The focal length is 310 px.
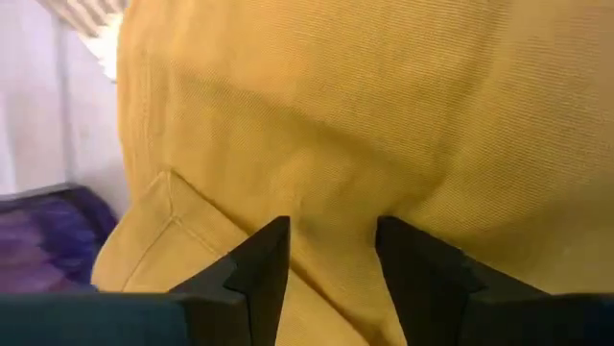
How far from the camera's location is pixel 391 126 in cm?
9.2

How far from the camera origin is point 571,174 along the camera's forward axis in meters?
0.079

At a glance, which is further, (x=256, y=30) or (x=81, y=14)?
(x=81, y=14)

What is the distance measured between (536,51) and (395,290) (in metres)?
0.073

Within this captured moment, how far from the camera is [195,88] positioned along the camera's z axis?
0.113 meters

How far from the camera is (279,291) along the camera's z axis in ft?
0.274

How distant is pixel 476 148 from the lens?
85mm

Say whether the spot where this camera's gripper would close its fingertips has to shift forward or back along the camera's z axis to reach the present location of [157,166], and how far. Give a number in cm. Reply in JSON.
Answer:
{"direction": "forward", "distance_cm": 2.0}

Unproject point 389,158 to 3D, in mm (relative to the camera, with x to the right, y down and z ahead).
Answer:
(24, -6, 95)

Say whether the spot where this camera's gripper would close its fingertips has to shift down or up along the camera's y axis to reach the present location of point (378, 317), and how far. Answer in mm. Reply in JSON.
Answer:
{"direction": "down", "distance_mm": 34}

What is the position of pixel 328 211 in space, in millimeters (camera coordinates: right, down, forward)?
(7, 13, 110)

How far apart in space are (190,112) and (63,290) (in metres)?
0.089

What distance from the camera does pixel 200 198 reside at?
0.126 metres

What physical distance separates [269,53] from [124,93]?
6.7 centimetres

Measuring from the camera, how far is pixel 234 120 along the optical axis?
11.3 cm

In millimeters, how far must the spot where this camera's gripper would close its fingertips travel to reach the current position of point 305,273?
26

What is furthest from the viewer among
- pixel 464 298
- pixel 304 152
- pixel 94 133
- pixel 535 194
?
pixel 94 133

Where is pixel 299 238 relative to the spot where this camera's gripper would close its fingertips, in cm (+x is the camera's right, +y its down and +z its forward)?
(-1.4, 0.5, 0.8)

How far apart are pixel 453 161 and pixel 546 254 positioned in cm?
3.8

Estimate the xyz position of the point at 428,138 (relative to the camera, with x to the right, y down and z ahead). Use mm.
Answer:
(34, -11, 90)

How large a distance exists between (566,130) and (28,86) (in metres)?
0.215

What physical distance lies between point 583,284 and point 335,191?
76 millimetres

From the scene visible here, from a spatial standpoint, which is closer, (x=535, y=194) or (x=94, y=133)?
(x=535, y=194)

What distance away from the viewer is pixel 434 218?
9.6 centimetres

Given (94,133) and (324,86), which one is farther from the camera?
(94,133)

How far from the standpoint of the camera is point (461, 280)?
62mm

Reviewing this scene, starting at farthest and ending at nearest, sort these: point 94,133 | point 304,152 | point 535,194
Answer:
point 94,133 > point 304,152 > point 535,194
